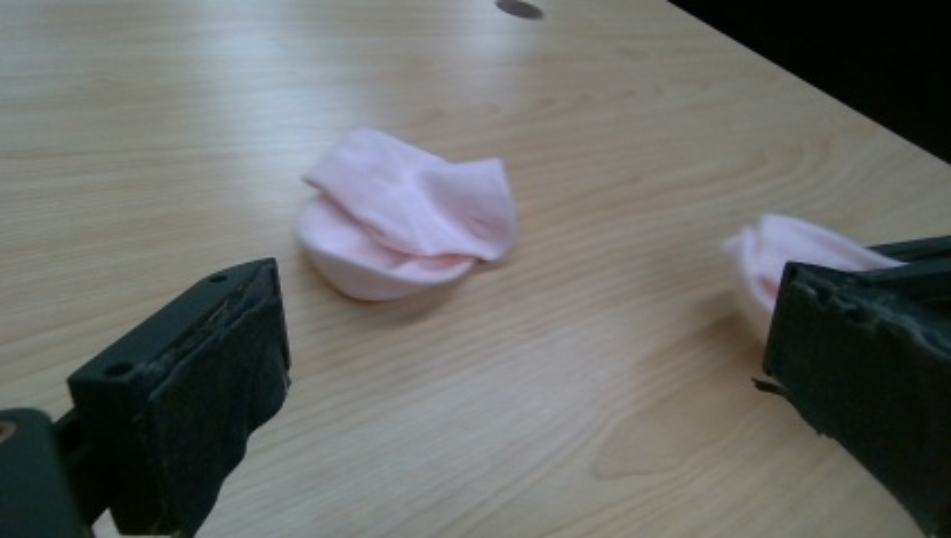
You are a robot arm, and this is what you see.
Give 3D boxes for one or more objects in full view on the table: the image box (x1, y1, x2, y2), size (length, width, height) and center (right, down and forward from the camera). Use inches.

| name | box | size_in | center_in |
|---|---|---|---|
| pink cloth | [298, 130, 516, 300] | [3.5, 3.4, 1.1] | [-1.5, -1.1, 8.5] |

